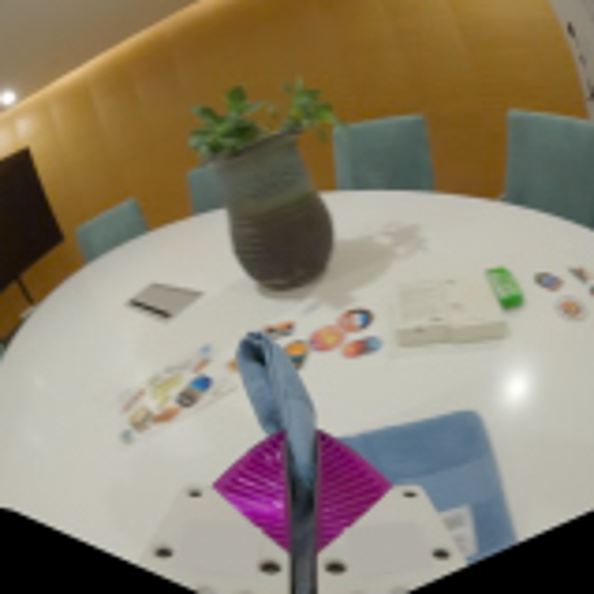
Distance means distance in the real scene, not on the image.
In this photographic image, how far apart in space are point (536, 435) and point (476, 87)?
2.408 m

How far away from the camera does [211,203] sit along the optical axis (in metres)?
1.815

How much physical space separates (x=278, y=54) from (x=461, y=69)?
158.3cm

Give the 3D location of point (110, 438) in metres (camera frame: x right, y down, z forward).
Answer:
(-0.302, 0.224, 0.424)

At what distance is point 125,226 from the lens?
1.836 metres

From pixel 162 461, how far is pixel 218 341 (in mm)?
246

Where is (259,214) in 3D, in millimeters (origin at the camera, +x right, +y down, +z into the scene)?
(-65, -142, 551)

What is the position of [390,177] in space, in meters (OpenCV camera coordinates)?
(0.419, -0.544, 1.371)

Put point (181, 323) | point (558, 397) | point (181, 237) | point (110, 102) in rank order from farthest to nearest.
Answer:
1. point (110, 102)
2. point (181, 237)
3. point (181, 323)
4. point (558, 397)

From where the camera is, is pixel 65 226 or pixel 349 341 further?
pixel 65 226

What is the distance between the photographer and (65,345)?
2.650 feet

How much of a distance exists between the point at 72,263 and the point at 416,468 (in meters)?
4.121

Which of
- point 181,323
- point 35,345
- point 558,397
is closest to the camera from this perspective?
point 558,397

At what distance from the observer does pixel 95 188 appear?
293.4 cm

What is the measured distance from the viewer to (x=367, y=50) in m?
2.008

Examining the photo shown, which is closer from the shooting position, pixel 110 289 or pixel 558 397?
pixel 558 397

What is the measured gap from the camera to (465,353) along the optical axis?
37.4cm

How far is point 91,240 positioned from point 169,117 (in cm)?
171.1

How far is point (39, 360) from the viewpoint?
0.789m

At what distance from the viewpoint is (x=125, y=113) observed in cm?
263.3

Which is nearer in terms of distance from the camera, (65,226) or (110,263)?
(110,263)

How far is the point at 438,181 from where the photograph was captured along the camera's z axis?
2.346 metres

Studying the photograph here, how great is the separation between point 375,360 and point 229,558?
0.376m
